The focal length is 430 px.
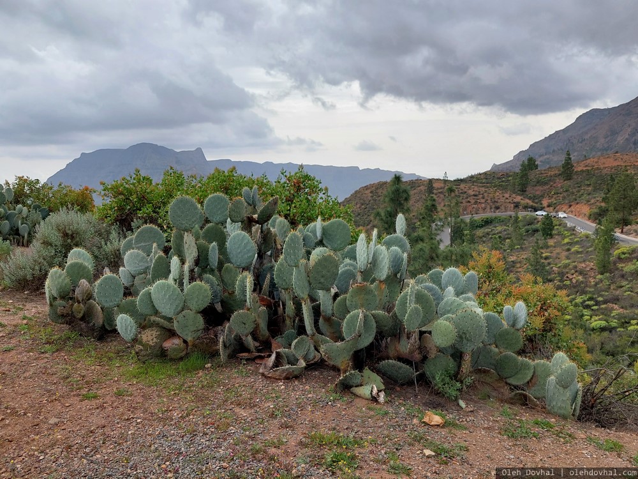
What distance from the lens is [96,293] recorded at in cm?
471

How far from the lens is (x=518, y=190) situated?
190 ft

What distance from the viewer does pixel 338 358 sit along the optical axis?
3867 mm

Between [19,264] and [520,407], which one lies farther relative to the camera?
[19,264]

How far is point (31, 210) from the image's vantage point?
1052cm

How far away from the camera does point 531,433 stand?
3381mm

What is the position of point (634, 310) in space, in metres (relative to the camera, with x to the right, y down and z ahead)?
(13.02, 2.91, 17.59)

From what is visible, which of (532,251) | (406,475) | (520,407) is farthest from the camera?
(532,251)

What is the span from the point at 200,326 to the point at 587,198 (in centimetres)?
5293

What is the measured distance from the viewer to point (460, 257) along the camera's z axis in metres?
15.2

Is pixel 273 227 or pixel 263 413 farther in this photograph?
pixel 273 227

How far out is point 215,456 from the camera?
2.83m

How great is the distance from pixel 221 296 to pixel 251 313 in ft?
2.32

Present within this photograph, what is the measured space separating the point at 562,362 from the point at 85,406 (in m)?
4.35

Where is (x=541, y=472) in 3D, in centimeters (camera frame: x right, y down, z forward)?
(148, 155, 283)

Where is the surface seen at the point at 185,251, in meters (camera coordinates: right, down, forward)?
(-1.50, 0.13, 4.77)

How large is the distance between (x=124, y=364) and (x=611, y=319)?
19068mm

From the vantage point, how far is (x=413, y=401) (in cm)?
377

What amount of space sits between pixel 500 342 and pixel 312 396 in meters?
2.03

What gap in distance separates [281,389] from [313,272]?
1.09m

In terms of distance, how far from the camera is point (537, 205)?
52625 mm

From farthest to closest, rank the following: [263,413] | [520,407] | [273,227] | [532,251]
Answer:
[532,251], [273,227], [520,407], [263,413]

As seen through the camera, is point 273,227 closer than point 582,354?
Yes
